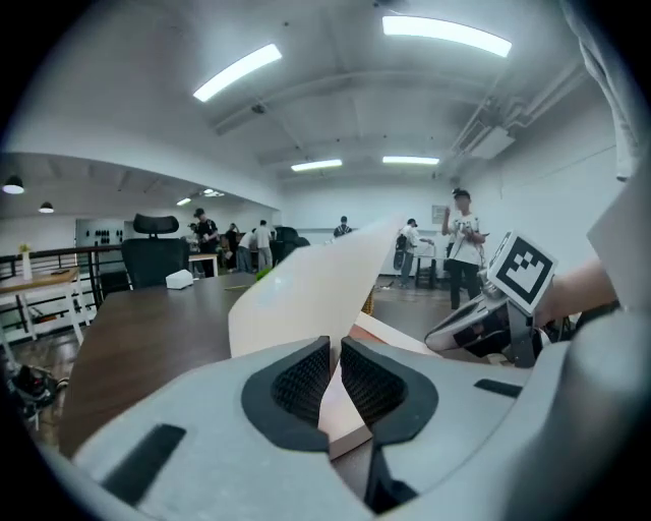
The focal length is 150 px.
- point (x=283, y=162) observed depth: 142.2 in
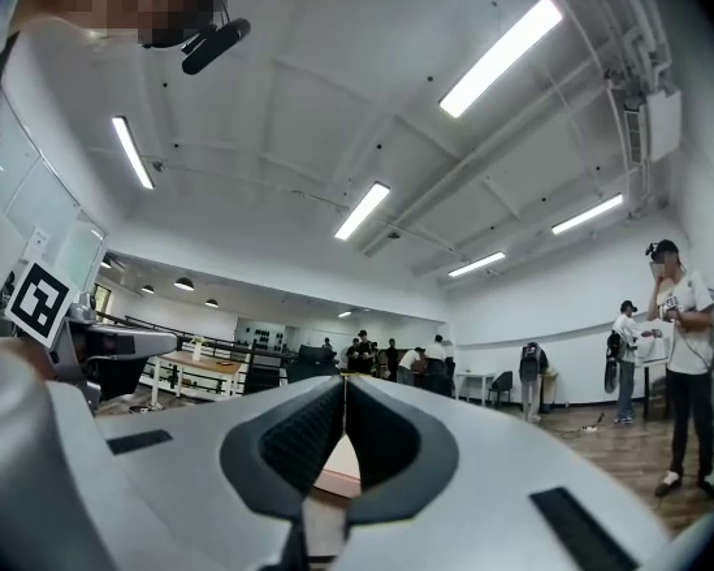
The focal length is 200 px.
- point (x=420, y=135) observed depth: 82.5 in
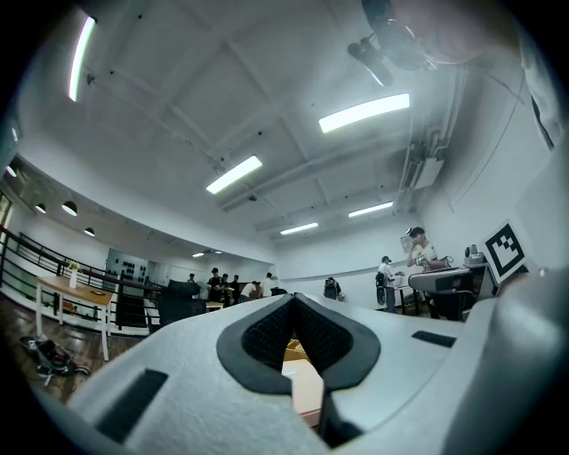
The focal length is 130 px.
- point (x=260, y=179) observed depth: 124.8 in
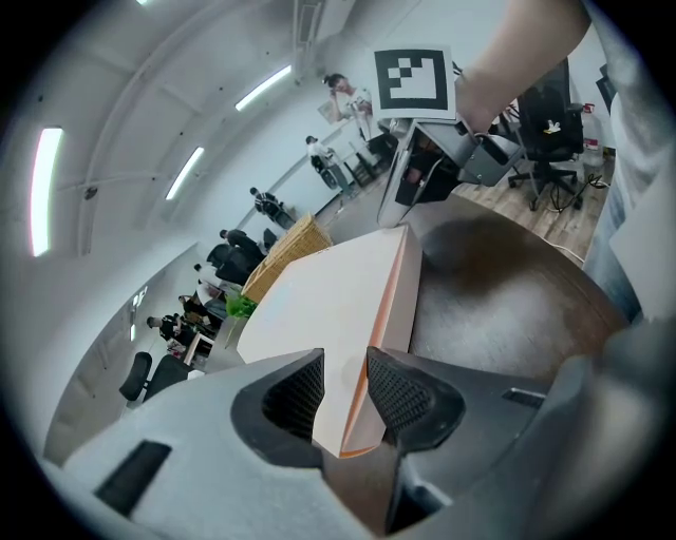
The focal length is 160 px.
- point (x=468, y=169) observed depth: 4.7 in
